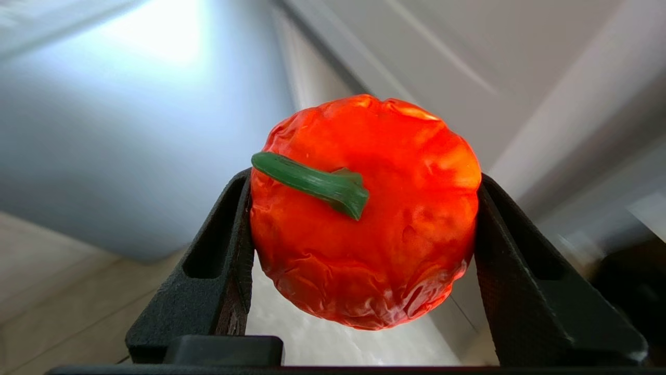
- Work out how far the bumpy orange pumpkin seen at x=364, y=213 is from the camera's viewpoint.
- 8.6cm
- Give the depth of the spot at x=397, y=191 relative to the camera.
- 8.6cm
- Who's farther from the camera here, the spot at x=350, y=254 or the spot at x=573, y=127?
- the spot at x=573, y=127
